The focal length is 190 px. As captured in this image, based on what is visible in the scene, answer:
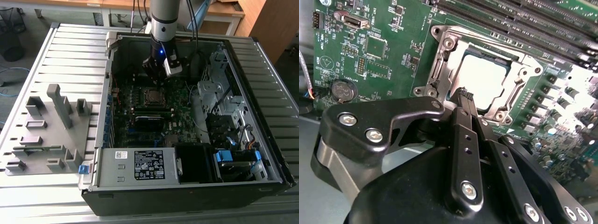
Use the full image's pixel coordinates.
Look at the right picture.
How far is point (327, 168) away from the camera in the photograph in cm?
7.7

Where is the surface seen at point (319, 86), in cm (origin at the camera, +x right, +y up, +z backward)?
(-12.4, 2.3, -17.5)

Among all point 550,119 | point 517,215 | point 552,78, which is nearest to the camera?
point 517,215

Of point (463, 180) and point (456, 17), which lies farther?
point (456, 17)

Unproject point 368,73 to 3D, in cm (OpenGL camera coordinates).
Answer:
(-7.3, 3.4, -16.8)

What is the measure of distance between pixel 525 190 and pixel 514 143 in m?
0.048

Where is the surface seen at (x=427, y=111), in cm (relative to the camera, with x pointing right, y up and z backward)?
(-1.2, -0.1, -10.5)

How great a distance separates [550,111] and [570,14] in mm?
87

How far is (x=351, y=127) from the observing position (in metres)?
0.070

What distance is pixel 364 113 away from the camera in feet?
0.263

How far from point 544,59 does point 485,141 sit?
10.3 centimetres

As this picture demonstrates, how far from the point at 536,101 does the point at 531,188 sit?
0.341 ft

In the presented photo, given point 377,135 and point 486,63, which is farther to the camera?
point 486,63

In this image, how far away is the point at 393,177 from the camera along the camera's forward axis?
65mm

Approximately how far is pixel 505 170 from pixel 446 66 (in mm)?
101

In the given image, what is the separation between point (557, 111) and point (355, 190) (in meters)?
0.187

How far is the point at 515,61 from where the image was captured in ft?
0.511

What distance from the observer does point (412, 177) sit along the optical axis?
68 millimetres

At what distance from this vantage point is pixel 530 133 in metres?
0.196

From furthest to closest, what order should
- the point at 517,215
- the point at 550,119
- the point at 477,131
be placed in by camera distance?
the point at 550,119 > the point at 477,131 > the point at 517,215

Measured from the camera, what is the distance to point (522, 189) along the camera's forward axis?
0.248 feet

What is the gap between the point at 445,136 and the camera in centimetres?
11.2
